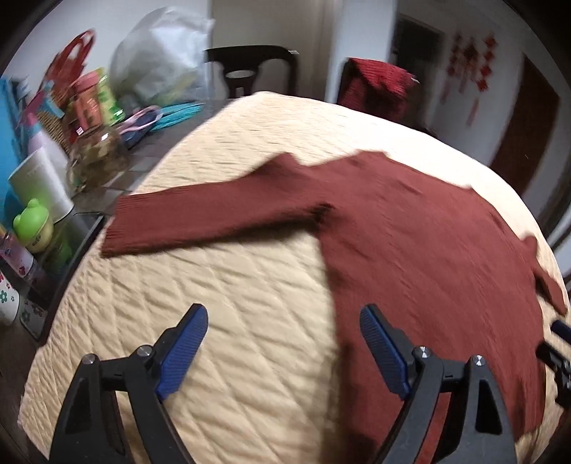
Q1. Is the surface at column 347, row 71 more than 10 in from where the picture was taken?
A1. Yes

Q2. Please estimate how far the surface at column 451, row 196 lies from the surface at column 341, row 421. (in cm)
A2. The vector from the surface at column 451, row 196 to the surface at column 341, row 421 has a length of 27.8 cm.

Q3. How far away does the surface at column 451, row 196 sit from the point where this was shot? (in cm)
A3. In this image, the depth of the surface at column 451, row 196 is roughly 21.5 cm.

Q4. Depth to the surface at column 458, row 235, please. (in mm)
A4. The z-distance from the camera to the surface at column 458, row 235 is 165 mm.

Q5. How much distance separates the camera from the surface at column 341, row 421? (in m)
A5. From the viewpoint of this photo, the surface at column 341, row 421 is 0.078 m away.

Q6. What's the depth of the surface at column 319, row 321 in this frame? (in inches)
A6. The estimated depth of the surface at column 319, row 321 from the camera is 4.5 in.

